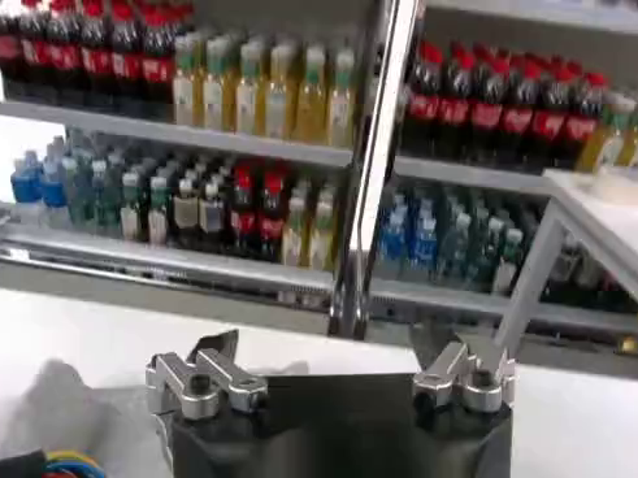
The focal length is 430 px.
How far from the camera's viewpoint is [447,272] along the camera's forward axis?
1.13 meters

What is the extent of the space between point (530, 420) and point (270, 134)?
863 mm

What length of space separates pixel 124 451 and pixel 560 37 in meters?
1.39

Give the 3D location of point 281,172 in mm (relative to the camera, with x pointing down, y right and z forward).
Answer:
(-178, -101, 1154)

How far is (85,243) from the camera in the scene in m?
1.12

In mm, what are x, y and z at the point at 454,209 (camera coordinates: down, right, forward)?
(-74, 347, 1107)

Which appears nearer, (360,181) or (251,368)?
(251,368)

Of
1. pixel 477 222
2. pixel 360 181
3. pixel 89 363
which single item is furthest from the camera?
pixel 477 222

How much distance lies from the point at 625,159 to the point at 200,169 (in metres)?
1.05

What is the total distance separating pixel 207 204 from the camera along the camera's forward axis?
1.09m

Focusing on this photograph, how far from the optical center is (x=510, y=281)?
111.1cm

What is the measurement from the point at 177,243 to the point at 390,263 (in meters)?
0.57

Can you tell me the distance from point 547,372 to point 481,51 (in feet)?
3.09

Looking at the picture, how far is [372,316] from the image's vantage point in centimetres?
108.0

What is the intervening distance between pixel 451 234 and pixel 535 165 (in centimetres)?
25.0

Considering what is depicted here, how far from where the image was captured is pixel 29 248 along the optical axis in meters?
1.12

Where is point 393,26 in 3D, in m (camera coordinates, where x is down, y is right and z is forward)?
(-0.375, 0.131, 0.765)

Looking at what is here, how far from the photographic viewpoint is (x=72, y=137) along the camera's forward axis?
128.0 cm

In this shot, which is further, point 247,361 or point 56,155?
point 56,155

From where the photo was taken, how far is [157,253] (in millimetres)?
1126

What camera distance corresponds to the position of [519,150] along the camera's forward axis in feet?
3.31

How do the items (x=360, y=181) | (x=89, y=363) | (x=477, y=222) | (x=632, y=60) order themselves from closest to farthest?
(x=89, y=363) < (x=360, y=181) < (x=477, y=222) < (x=632, y=60)

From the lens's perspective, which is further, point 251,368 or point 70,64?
point 70,64
